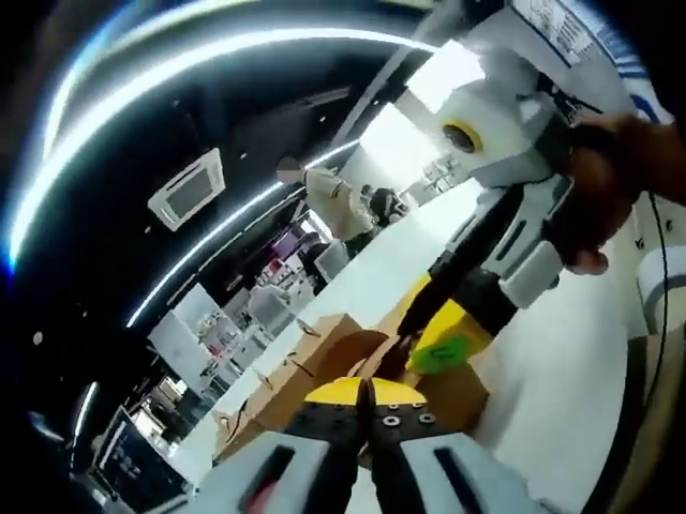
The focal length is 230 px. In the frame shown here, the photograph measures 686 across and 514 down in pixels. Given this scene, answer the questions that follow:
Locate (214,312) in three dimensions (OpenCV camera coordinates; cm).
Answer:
(-256.8, 65.3, 337.3)

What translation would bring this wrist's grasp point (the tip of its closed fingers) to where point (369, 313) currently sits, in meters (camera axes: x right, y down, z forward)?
(0.022, 0.029, 0.346)

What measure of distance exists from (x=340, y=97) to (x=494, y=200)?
12.979ft

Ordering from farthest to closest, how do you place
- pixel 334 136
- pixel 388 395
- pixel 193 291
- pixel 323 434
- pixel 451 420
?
pixel 334 136, pixel 193 291, pixel 451 420, pixel 388 395, pixel 323 434

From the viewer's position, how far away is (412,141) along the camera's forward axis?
418.1cm

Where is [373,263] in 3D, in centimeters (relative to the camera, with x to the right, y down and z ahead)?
(4.8, -4.0, 81.1)

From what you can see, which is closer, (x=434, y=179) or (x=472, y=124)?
(x=472, y=124)

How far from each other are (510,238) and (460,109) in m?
0.077

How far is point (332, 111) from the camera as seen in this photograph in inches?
122.98

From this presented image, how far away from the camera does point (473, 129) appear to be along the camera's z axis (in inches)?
3.79

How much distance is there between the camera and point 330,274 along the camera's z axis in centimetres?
230.0

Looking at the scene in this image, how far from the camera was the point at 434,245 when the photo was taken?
506 mm

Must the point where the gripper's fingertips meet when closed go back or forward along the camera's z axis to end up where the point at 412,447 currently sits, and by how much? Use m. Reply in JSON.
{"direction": "back", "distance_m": 0.072}

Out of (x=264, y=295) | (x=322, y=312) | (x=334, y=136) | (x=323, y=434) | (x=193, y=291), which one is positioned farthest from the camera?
(x=334, y=136)

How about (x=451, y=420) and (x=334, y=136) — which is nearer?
(x=451, y=420)

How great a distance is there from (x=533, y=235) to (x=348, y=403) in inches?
4.45

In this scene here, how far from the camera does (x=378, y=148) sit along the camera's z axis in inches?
186.24

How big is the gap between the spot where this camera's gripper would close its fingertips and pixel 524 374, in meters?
0.134

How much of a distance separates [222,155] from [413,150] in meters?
3.815

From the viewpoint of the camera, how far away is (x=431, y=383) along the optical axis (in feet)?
0.422

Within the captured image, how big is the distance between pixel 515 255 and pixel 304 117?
3.654m

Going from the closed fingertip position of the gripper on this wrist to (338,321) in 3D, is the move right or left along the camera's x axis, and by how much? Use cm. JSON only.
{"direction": "left", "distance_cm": 2.7}

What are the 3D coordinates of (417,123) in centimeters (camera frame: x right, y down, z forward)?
(118.4, -313.7, 381.7)

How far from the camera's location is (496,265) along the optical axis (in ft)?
0.316

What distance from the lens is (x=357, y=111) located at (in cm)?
357.1

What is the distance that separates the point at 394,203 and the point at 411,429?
377.8 cm

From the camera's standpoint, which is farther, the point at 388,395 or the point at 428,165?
the point at 428,165
